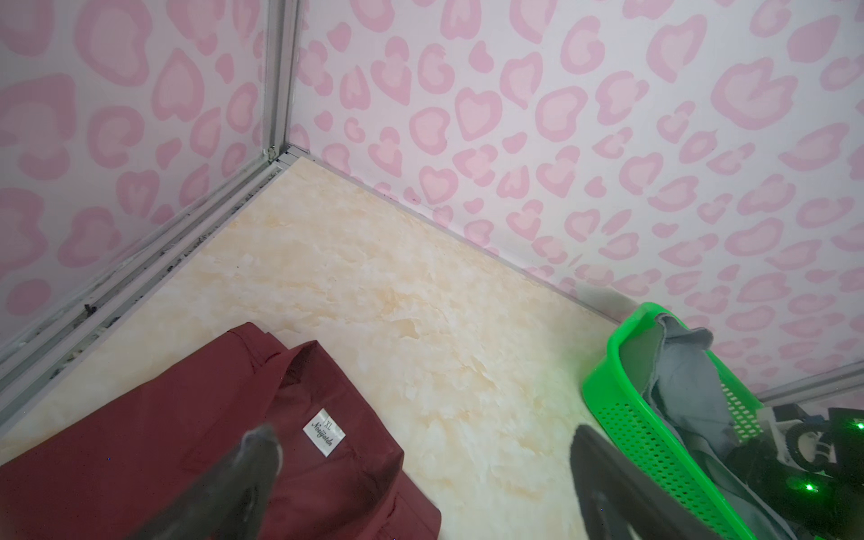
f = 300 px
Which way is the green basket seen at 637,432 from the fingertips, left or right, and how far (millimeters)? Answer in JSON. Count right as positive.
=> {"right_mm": 290}
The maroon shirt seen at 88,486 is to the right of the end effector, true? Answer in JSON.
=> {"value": false}
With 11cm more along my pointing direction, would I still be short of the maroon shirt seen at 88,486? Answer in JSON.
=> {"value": false}
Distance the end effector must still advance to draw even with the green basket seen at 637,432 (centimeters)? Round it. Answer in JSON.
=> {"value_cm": 20}
